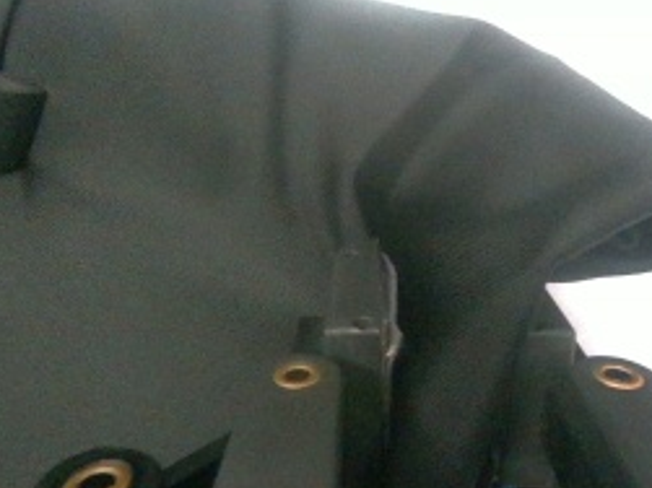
Input: Is point 580,375 nearer the camera than point 190,141, or is it the reverse? Tell me briefly.
Output: point 580,375
Input: How far does point 577,403 lie from the point of view of this shot? Answer in a sentence.
Output: It's roughly 6.1 cm from the lens.
Input: What's nearer the camera in this picture, point 118,255 or point 572,55? Tell me briefly.
Output: Should be point 118,255.
Input: Give the depth of point 424,35 relative to the camera. Answer in a sentence.
Output: It's 11.1 cm away.
